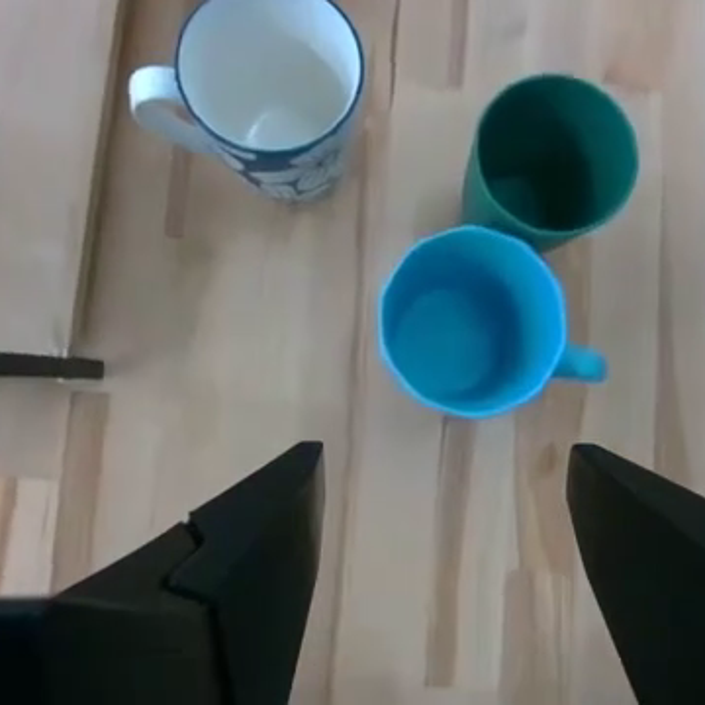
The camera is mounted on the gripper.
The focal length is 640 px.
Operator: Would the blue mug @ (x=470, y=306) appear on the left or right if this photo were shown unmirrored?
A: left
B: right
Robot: B
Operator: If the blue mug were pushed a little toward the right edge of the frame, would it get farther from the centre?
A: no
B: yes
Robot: B
